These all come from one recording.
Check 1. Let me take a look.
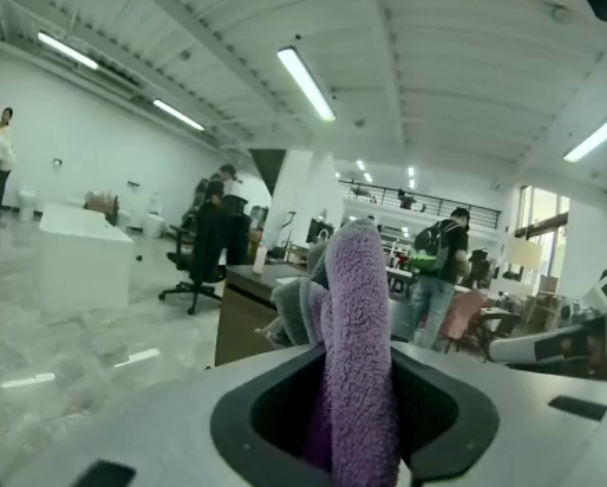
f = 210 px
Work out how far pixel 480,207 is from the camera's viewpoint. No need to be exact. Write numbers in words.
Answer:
Five hundred thirty-seven centimetres.
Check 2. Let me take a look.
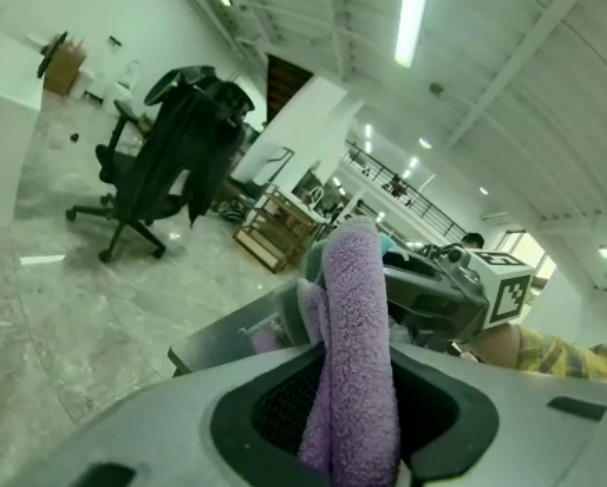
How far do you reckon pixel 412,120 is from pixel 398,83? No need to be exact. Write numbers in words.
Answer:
Fifty-five centimetres.
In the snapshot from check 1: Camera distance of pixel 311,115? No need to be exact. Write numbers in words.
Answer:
Three hundred thirty-three centimetres.
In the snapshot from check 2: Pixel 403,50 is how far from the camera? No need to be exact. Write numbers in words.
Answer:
One hundred forty centimetres.
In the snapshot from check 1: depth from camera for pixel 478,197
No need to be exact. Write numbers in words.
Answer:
Five hundred thirty-four centimetres.
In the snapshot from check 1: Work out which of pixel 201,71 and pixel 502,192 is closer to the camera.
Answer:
Pixel 201,71.
